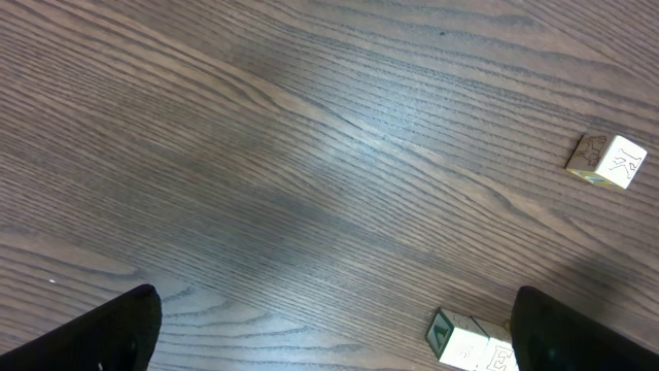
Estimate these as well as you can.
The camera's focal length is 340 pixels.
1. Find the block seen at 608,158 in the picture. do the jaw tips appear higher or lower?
The jaw tips are lower in the picture.
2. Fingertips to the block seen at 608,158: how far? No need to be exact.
Measured from the fingertips, the block seen at 608,158 is 248 mm away.
